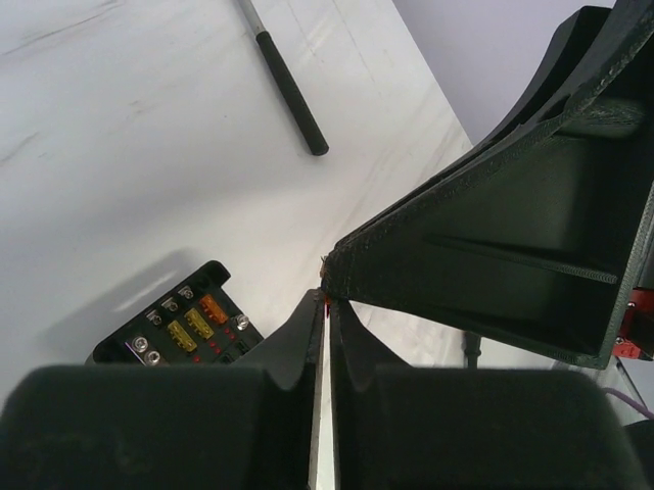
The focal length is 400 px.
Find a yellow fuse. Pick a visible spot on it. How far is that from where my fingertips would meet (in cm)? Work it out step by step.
Where the fingertips would meet: pixel (309, 294), depth ≈ 15.0 cm
Yellow fuse: pixel (194, 319), depth ≈ 22.8 cm
Forward = object depth − fingertip depth = 22.8 − 15.0 = 7.8 cm
Right of the fingertips ≈ -6.9 cm
Down from the fingertips ≈ 2.3 cm
Total distance = √(forward² + right² + down²) = √(7.8² + (-6.9)² + 2.3²) = 10.7 cm
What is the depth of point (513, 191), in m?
0.109
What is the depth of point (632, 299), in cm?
10.7
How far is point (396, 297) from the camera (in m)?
0.123
